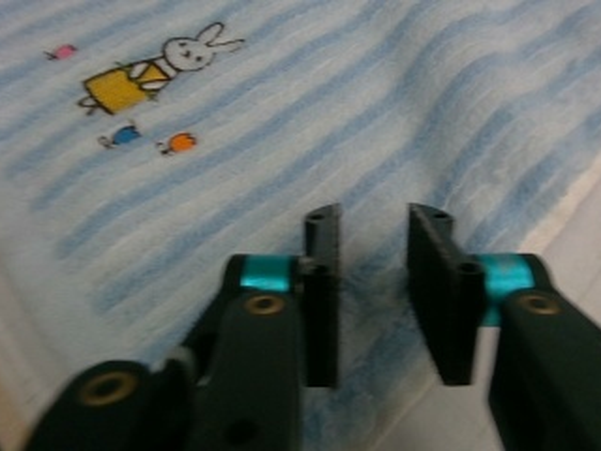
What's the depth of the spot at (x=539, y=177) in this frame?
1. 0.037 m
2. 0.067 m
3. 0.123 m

3. 0.123 m

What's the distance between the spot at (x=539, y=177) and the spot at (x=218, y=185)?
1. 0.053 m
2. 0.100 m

2. 0.100 m

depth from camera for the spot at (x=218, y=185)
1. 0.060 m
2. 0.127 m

2. 0.127 m

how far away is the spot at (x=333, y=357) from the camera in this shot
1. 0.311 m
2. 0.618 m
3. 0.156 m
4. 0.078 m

4. 0.078 m

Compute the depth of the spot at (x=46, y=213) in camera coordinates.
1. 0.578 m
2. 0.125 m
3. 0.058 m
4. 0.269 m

2. 0.125 m

